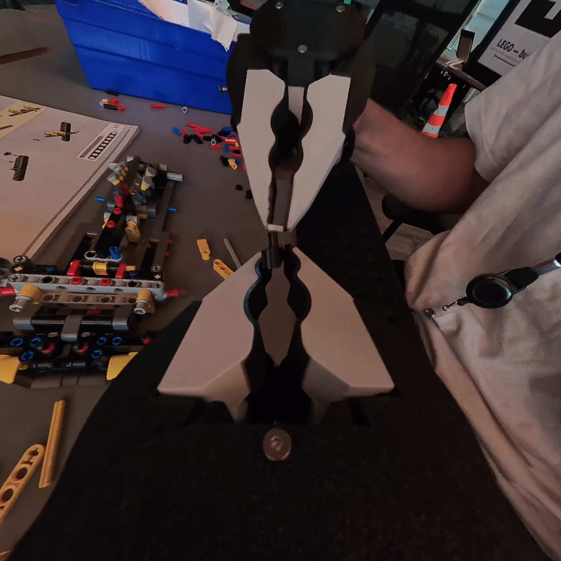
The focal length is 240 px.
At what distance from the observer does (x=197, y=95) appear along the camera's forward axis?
0.399m

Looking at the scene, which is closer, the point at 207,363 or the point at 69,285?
the point at 207,363

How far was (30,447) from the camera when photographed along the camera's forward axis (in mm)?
121

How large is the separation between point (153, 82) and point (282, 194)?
0.287 meters

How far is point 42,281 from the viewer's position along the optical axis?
14.9 cm

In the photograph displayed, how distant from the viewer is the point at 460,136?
1.065 feet

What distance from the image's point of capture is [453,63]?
2976 mm

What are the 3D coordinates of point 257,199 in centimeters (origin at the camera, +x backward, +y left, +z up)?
(-13.3, 1.3, 4.6)

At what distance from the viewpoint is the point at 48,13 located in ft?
1.708

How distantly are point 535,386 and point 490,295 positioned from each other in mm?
78

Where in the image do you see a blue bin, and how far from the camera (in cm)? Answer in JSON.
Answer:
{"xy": [145, 60], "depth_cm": 35.0}

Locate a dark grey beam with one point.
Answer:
(282, 194)

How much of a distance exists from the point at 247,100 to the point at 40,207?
8.25 inches

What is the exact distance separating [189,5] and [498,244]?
0.490 meters

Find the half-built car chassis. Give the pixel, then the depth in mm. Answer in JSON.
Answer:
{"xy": [91, 282], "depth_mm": 157}

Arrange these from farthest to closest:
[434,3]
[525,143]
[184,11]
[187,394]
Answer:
[434,3], [184,11], [525,143], [187,394]

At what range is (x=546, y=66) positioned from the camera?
9.32 inches

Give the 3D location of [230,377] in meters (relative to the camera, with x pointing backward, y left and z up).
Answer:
(-0.067, 0.014, -0.028)

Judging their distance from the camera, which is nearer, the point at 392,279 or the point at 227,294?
the point at 227,294

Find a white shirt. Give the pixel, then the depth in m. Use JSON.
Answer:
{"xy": [488, 248], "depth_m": 0.255}

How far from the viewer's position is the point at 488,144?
0.285m

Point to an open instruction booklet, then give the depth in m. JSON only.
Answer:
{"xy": [45, 170], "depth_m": 0.239}
